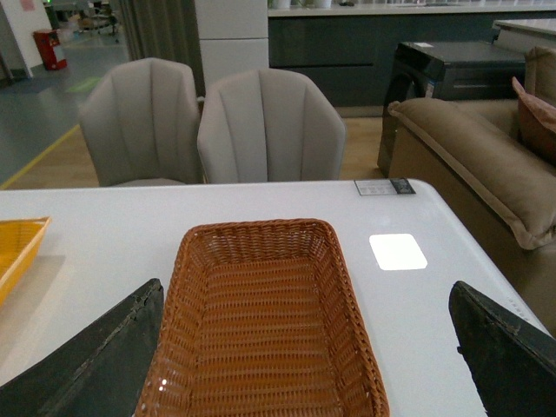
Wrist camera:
From the viewpoint, the basket at (260, 230) is farther than the surface at (154, 317) by approximately 48.5 centimetres.
Of the surface at (275, 116) and the surface at (62, 205), the shallower in depth is the surface at (62, 205).
The camera is separated from the surface at (299, 302) by 51.0 centimetres.
